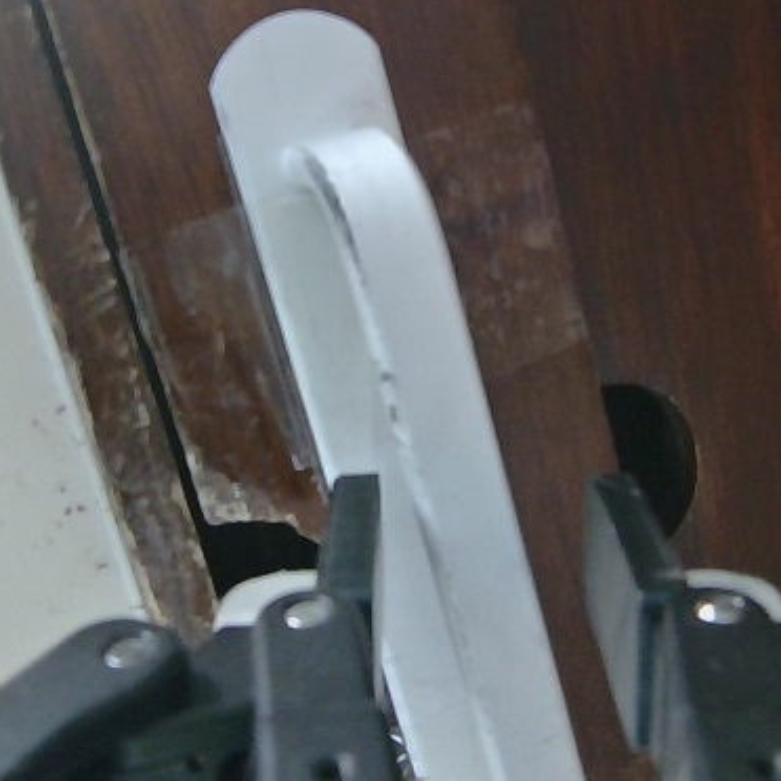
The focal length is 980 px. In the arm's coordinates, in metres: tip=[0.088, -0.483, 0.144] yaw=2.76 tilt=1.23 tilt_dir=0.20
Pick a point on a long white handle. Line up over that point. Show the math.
Long white handle: pixel (420, 404)
Spot straight below the gripper: (485, 511)
Error right in the image ≈ -0.007 m
Error up in the image ≈ 0.023 m
Image right, in the arm's axes = (cos(yaw), sin(yaw)) = (cos(2.76), sin(2.76)) = (-0.928, 0.372)
Image up, in the arm's axes = (-sin(yaw), cos(yaw)) = (-0.372, -0.928)
Move = error right · image right + error up · image up = -0.007 · (-0.928, 0.372) + 0.023 · (-0.372, -0.928) = (-0.002, -0.024) m
Target = tip + move = (0.088, -0.483) + (-0.002, -0.024) = (0.086, -0.507) m
Distance to move = √((-0.002)² + (-0.024)²) = 0.024 m
Lined up before moving (within 0.02 m)? 0.024 ≥ 0.02, so no
